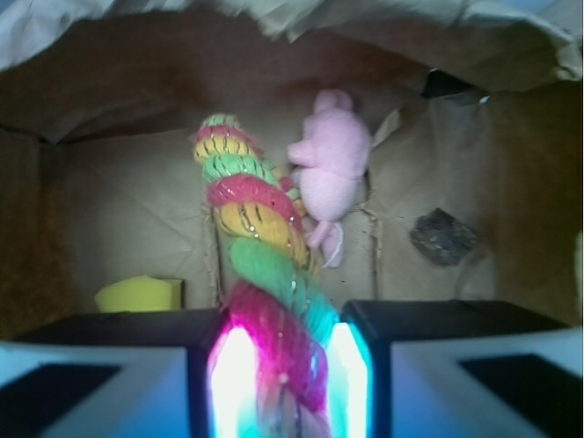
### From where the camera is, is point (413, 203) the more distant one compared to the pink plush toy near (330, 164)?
Yes.

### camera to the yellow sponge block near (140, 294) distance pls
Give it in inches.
7 in.

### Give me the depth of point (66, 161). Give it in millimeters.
181 mm.

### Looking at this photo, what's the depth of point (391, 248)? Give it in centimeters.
20 cm.

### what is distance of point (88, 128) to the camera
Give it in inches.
7 in.

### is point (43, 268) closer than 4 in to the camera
No.

